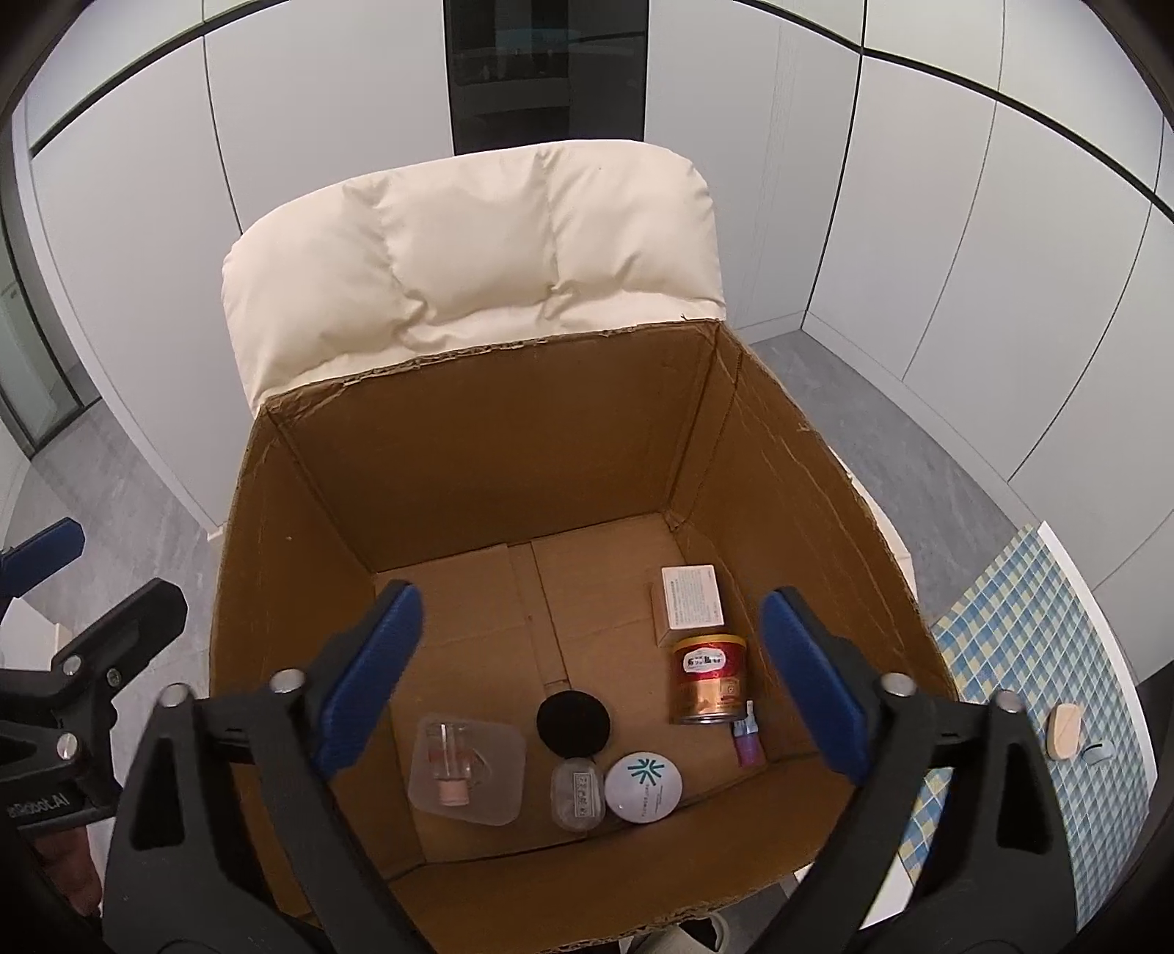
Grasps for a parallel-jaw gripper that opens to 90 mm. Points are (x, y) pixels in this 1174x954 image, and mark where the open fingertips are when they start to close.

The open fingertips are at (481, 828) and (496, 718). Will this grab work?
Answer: Yes

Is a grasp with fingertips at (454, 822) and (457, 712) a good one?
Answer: Yes

